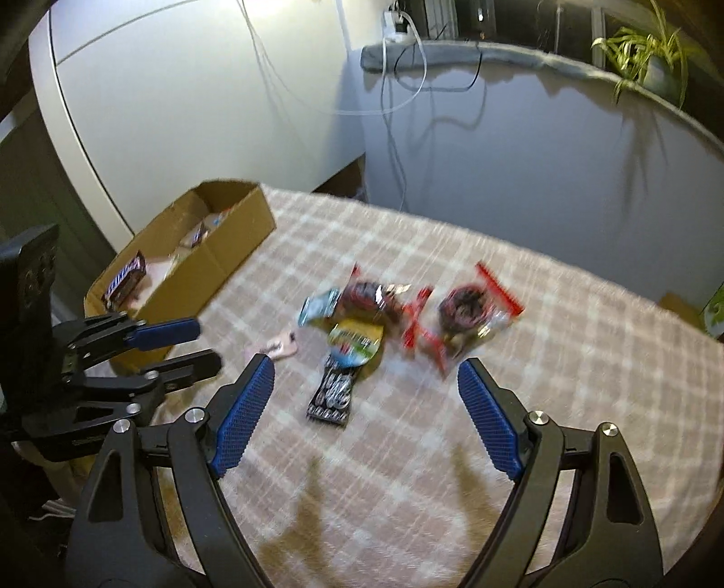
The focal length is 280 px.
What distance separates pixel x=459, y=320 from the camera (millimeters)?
188 mm
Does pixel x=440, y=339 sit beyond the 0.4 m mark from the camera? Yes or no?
no
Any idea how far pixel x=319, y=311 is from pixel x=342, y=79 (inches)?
25.2 in
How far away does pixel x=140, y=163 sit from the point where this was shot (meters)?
0.296 m
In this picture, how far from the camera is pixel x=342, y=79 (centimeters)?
56.4 cm
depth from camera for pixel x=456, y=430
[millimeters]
162 mm
